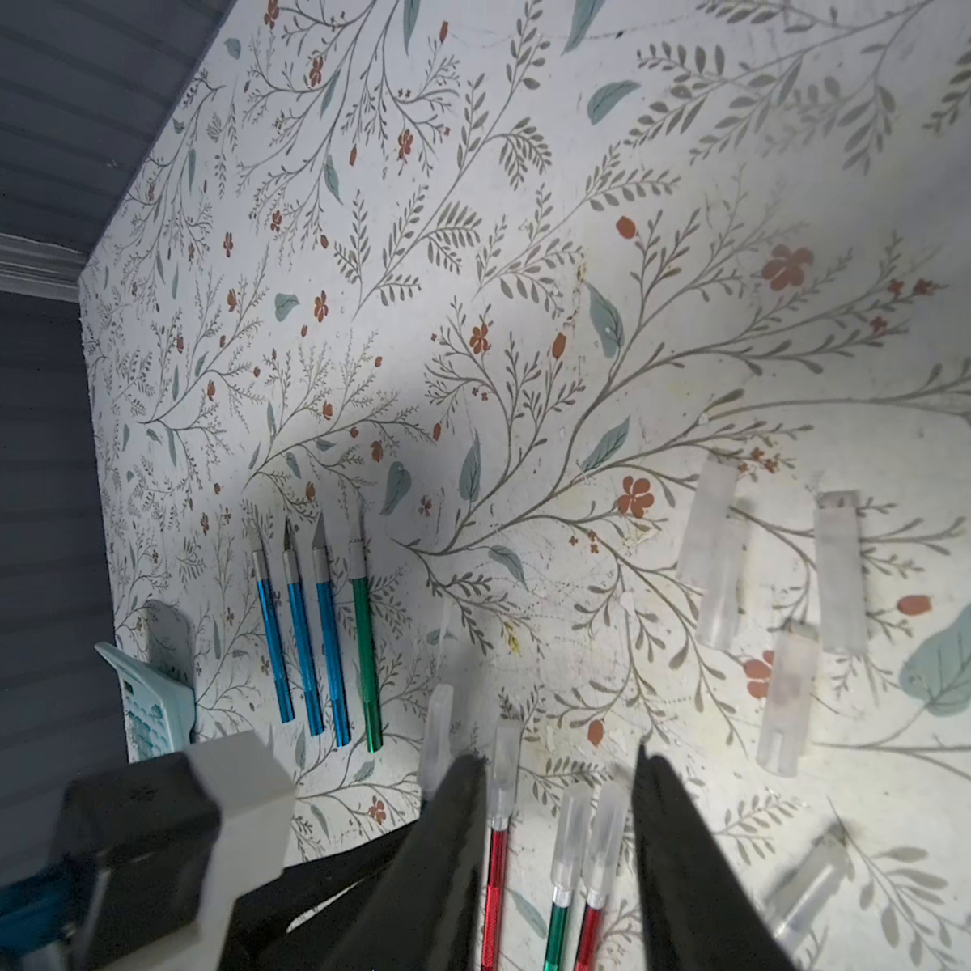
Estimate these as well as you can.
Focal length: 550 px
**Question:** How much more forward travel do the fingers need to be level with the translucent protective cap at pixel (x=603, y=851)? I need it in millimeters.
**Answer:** Approx. 74 millimeters

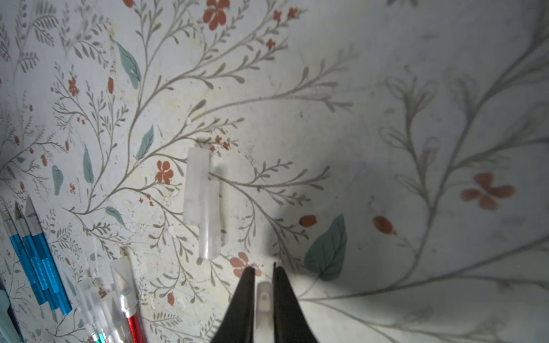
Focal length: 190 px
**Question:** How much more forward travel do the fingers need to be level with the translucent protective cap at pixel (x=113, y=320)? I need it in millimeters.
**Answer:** Approx. 34 millimeters

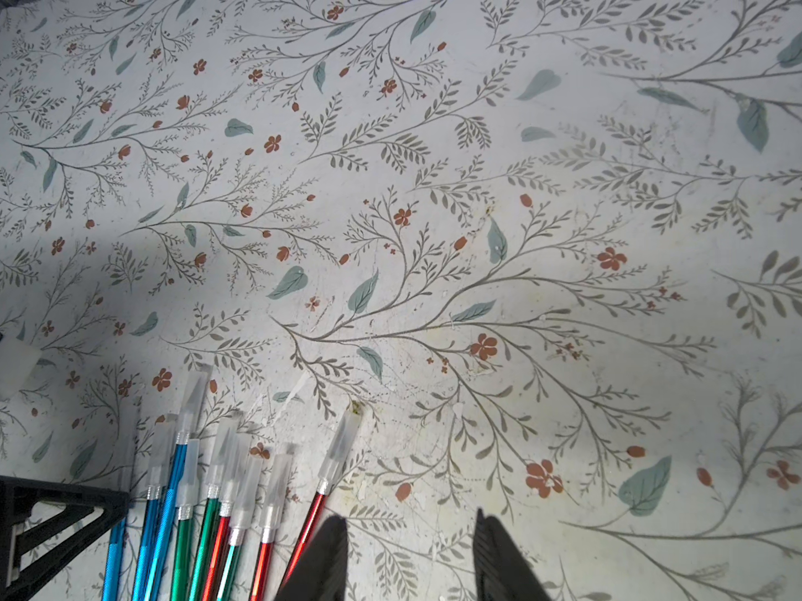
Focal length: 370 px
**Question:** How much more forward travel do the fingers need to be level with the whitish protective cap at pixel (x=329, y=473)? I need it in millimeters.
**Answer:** Approx. 101 millimeters

